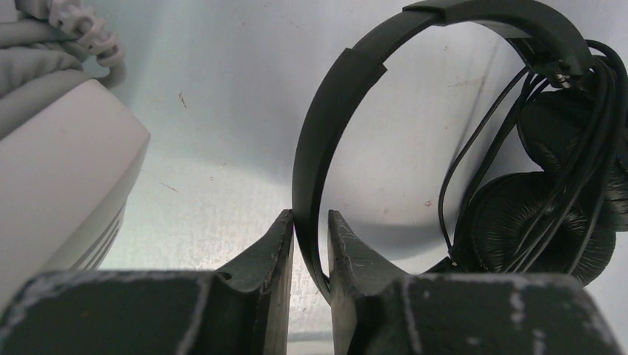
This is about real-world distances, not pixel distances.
Q: Point (285, 63) to point (132, 31), how far?
A: 60 mm
Q: What is the true 3D distance from the slim black headphones at (325, 112) to point (323, 341)?
A: 170 mm
Q: What's the depth of the slim black headphones at (325, 112) in this frame?
A: 104 mm
